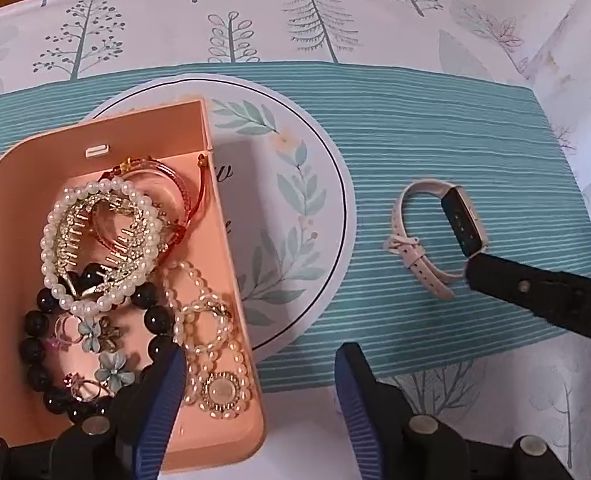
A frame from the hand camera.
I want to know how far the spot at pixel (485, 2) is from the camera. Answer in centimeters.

45.7 centimeters.

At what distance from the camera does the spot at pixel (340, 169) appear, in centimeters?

23.1 centimeters.

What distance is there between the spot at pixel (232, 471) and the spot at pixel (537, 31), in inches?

22.2 inches.

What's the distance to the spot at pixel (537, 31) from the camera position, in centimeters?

37.6 centimeters.

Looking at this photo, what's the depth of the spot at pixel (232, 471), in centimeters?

16.1 centimeters.

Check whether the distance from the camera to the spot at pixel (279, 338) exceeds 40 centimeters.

No.

